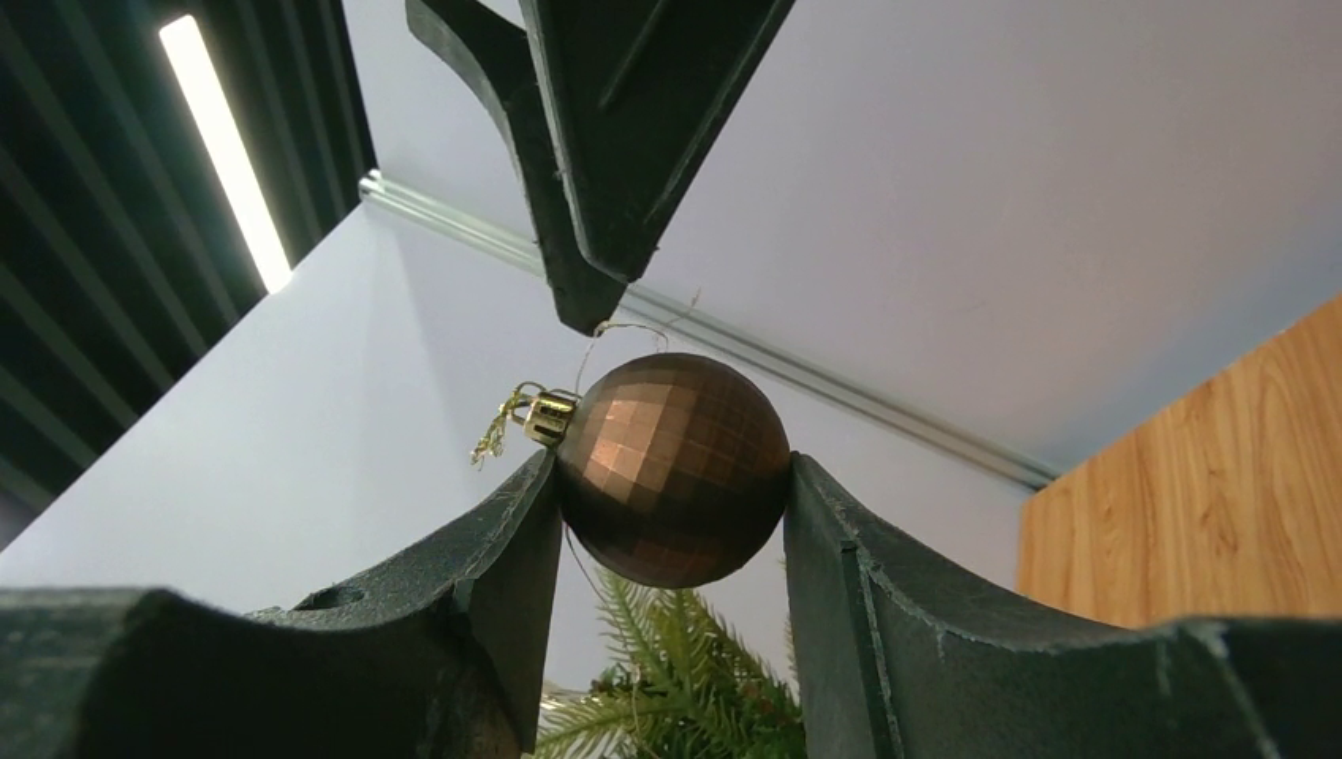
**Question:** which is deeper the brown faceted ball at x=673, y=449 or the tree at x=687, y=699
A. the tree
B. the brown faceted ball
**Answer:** A. the tree

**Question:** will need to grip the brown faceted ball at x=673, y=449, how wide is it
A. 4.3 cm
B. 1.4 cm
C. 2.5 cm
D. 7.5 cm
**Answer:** A. 4.3 cm

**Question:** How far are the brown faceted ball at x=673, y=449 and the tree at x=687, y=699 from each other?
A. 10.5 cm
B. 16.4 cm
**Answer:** B. 16.4 cm

